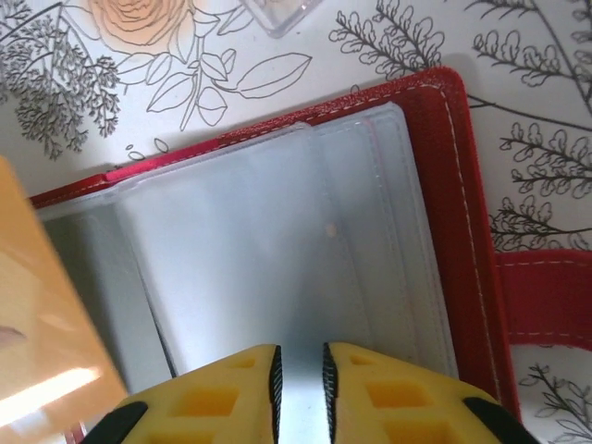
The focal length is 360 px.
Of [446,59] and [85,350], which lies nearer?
[446,59]

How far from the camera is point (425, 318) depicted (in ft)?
0.27

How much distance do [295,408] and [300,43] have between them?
0.302ft

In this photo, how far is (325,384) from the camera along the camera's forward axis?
0.302 ft

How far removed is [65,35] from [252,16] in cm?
6.3

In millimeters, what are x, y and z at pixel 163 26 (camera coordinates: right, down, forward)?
(-36, -52, 95)

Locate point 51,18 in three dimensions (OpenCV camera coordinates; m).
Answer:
(-0.075, -0.061, 0.108)

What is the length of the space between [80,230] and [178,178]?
4.2 cm

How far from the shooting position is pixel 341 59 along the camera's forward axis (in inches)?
3.20

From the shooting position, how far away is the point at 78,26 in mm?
105

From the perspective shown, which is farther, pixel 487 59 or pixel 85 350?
pixel 85 350

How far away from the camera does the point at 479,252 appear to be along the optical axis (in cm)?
7.8

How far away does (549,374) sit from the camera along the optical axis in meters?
0.08

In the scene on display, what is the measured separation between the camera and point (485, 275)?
0.259 ft

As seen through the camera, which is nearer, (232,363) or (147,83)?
(232,363)

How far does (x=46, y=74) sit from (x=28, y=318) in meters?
0.08

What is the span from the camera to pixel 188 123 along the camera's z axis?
0.10 metres
